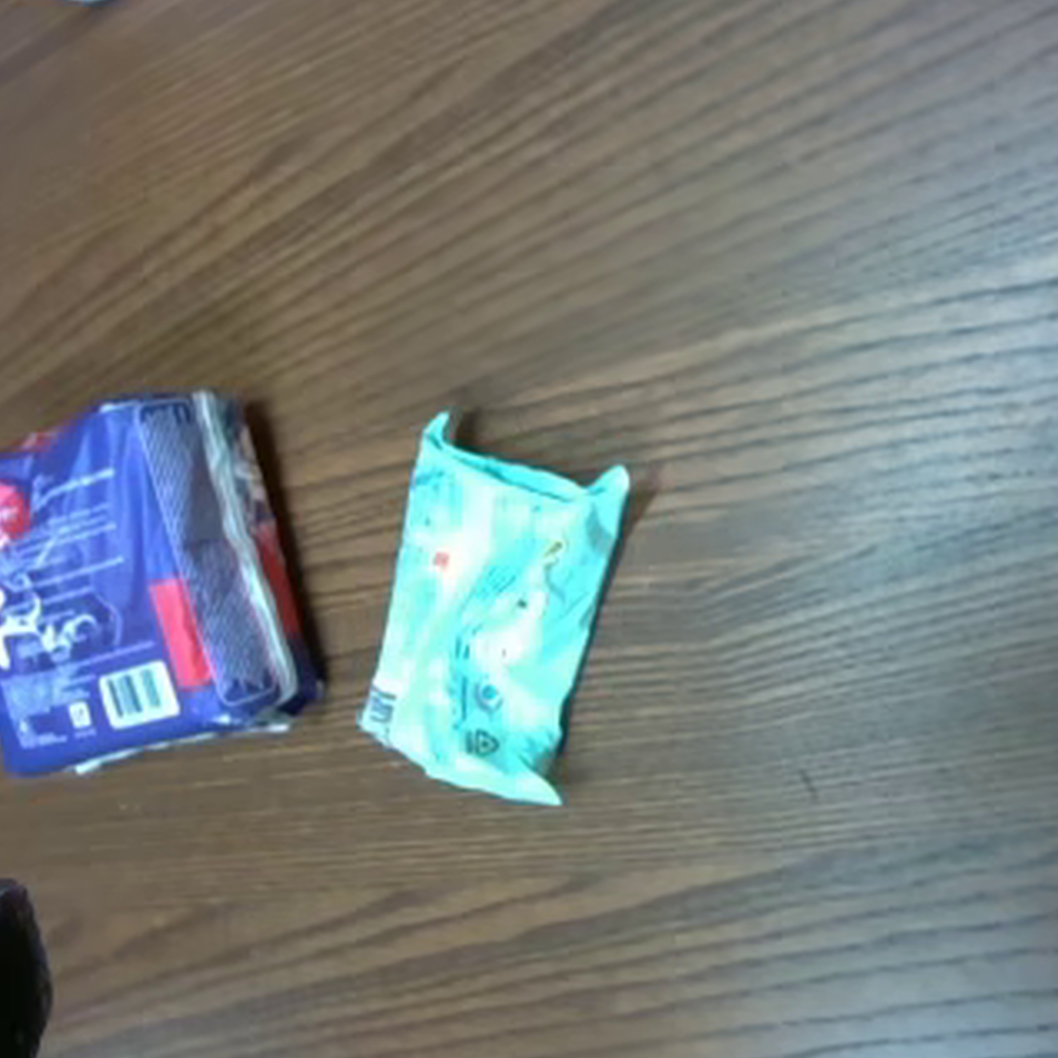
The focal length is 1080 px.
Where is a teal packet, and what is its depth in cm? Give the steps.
Pixel: (514, 533)
Endpoints: (394, 587), (589, 632)
Apparent span = sqrt((589 - 394)^2 + (632 - 587)^2) = 200 px
Real span: about 6.6 cm
Depth = focal length * real span / apparent span = 1080 * 6.6 / 200 = 35.6 cm
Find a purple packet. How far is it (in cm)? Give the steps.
Pixel: (108, 533)
Endpoints: (76, 422), (163, 743)
Apparent span = sqrt((163 - 76)^2 + (743 - 422)^2) = 333 px
Real span: about 11.6 cm
Depth = focal length * real span / apparent span = 1080 * 11.6 / 333 = 37.6 cm
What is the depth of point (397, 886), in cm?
39.9
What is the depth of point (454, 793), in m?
0.387
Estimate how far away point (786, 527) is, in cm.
33.2
